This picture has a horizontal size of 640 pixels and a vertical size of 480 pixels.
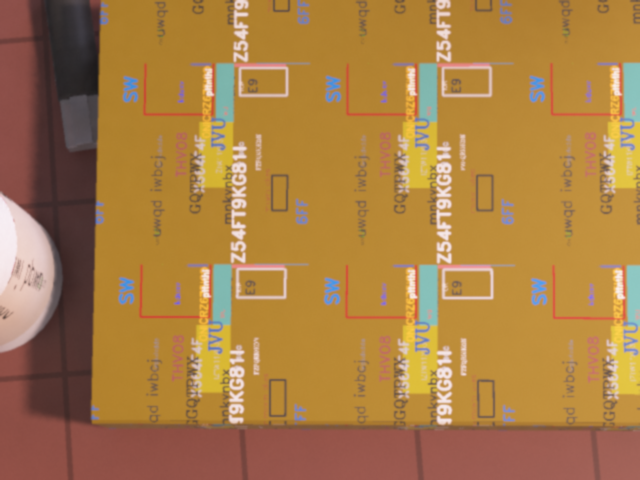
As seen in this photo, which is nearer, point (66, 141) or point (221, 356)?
point (221, 356)

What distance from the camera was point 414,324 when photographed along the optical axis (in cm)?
52.7

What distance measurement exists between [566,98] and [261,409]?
0.12 meters

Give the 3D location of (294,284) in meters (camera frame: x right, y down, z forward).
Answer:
(-0.007, 0.013, 0.530)

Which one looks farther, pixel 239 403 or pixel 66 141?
pixel 66 141

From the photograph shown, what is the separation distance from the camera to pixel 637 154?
0.53m

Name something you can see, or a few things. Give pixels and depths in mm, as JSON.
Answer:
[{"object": "plug", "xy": [75, 70], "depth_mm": 563}]

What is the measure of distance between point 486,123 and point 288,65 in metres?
0.06

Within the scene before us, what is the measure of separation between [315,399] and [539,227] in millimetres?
79

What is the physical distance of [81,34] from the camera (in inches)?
22.27

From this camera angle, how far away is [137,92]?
1.769 feet

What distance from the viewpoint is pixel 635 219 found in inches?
20.84

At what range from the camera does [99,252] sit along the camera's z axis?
533 millimetres

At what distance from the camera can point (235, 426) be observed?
0.54m

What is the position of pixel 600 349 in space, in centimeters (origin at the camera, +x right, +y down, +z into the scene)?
(7.8, 3.1, 52.5)

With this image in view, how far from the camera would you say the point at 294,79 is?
53.8 centimetres

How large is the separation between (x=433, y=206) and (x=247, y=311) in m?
0.06
